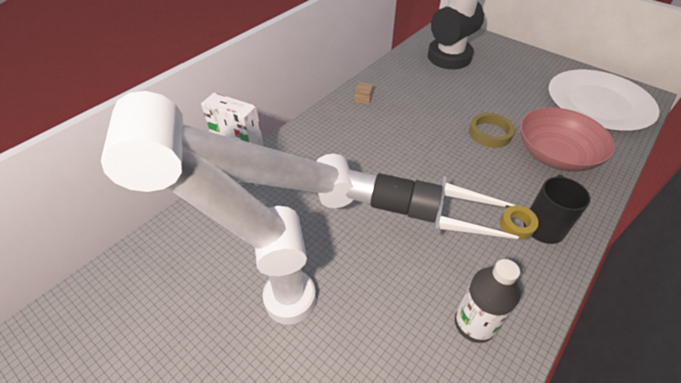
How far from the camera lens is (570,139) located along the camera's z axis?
92.4 cm

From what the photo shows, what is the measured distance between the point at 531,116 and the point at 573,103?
0.190 meters

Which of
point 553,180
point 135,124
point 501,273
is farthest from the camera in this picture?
point 553,180

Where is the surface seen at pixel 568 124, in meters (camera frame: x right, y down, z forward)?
(0.525, -0.155, 0.929)

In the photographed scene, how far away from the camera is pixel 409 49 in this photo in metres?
1.202

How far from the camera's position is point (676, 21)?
972 millimetres

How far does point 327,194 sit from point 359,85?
1.472ft

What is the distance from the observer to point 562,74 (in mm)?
1089

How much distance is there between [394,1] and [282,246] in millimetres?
1241

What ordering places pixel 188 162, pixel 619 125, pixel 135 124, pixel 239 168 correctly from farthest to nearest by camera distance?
1. pixel 619 125
2. pixel 239 168
3. pixel 188 162
4. pixel 135 124

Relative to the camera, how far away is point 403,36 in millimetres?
2478

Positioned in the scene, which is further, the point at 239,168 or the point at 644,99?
the point at 644,99

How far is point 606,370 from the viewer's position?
2.585 feet

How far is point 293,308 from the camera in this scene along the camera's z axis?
2.043 feet

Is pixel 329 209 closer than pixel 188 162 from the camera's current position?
No

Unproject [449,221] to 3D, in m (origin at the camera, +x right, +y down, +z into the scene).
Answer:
(0.171, 0.047, 0.631)

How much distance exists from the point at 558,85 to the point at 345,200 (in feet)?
2.420

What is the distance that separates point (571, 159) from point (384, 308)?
55.7cm

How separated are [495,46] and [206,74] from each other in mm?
840

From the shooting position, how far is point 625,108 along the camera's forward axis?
1009mm

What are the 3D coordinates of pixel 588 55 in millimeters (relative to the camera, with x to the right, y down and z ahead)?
(699, -382, 1138)

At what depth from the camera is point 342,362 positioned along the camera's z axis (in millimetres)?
603

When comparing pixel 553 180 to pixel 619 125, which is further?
pixel 619 125
